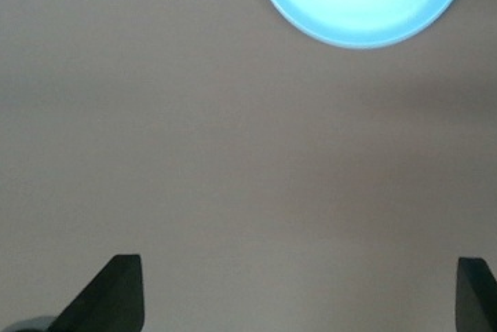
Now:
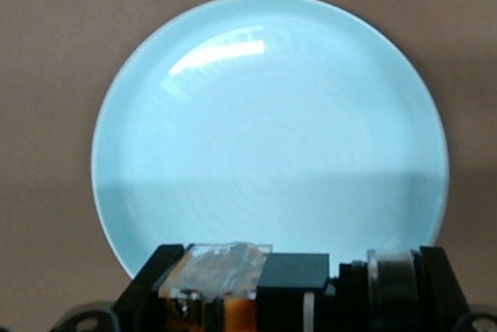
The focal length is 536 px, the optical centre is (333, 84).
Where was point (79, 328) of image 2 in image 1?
on the gripper
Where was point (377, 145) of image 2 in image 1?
out of view
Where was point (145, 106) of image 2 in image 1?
out of view
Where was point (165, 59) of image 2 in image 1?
out of view
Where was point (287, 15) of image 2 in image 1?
out of view
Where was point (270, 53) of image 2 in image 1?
out of view
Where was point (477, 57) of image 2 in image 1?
out of view
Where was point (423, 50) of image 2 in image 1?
out of view
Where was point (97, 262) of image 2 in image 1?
out of view
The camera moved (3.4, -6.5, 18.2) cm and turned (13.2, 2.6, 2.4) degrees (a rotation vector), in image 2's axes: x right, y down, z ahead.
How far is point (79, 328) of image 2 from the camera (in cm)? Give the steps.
Match in image 1: it moves with the camera, so can't triangulate
Estimated depth ~ 10.9 cm
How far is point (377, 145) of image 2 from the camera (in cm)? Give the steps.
Match in image 1: out of view, so can't triangulate
Estimated depth ~ 28.8 cm
